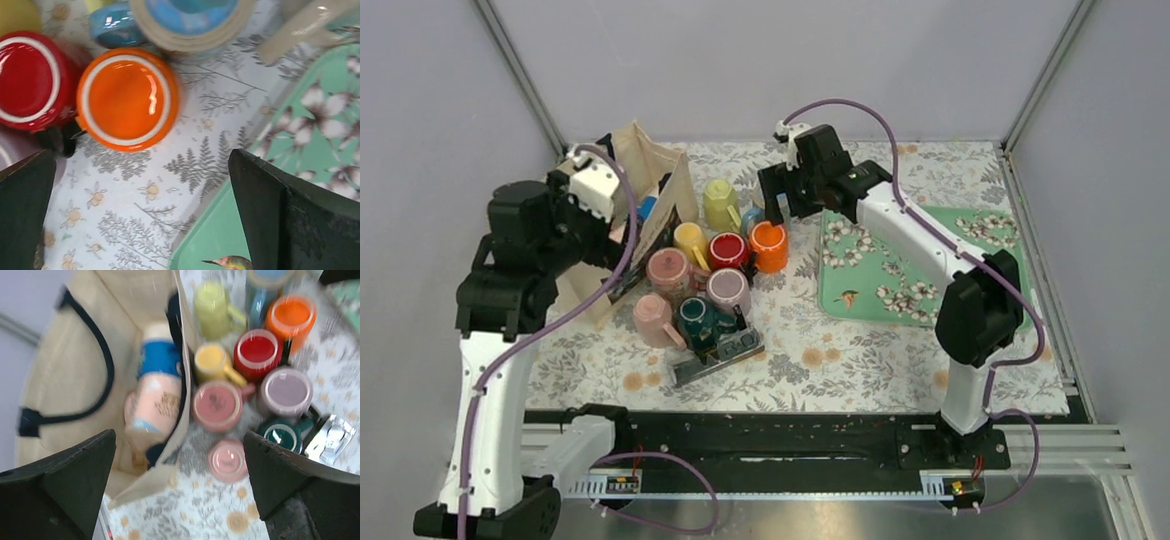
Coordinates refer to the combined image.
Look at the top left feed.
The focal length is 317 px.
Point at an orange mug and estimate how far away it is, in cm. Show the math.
Pixel: (128, 98)
Endpoints: (127, 48), (127, 152)
Span in the image = 152 - 48 = 104 px
Physical span ≈ 8.0 cm
Depth = focal length × physical span / span in the image = 317 × 8.0 / 104 = 24.4 cm
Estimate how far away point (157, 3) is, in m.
0.206
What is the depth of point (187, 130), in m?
0.323
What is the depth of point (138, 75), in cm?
24.1
